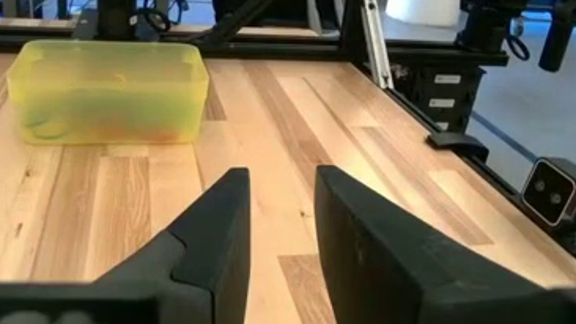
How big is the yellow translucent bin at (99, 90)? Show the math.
Physical size ≈ 17.7 cm
Edge pixels: (10, 92), (206, 92)
Size in pixels = 206 - 10 = 196 px
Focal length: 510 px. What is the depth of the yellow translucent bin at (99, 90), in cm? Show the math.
Distance from the camera = focal length * physical size / size in pixels = 510 * 17.7 / 196 = 46.1 cm
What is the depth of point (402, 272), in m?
0.06
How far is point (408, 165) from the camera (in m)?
0.51
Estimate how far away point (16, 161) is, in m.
0.45
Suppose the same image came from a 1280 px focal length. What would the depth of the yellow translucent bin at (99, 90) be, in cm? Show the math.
Distance from the camera = focal length * physical size / size in pixels = 1280 * 17.7 / 196 = 115.6 cm
